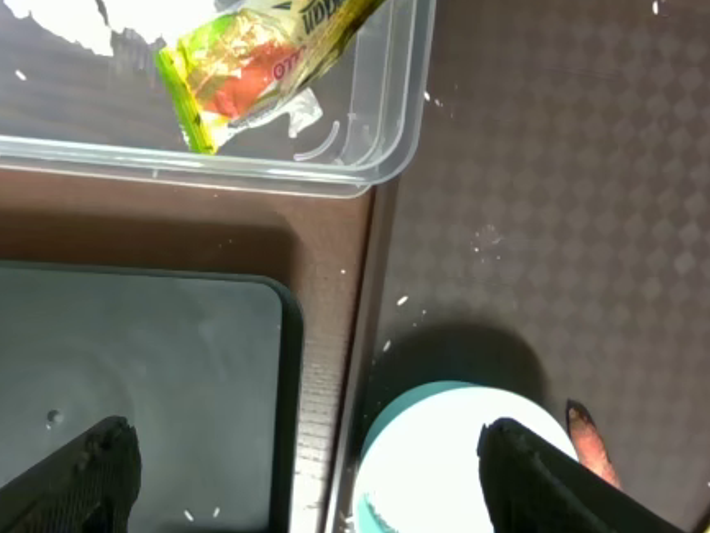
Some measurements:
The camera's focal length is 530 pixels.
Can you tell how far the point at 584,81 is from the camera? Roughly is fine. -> The z-distance from the camera to the point at 584,81 is 31 cm.
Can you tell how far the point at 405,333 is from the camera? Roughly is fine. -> The z-distance from the camera to the point at 405,333 is 31 cm.
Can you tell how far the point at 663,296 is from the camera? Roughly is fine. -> The z-distance from the camera to the point at 663,296 is 34 cm.
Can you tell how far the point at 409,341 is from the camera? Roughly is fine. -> The z-distance from the camera to the point at 409,341 is 31 cm.
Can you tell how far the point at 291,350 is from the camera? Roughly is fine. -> The z-distance from the camera to the point at 291,350 is 30 cm.
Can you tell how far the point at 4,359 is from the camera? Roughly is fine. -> The z-distance from the camera to the point at 4,359 is 28 cm.
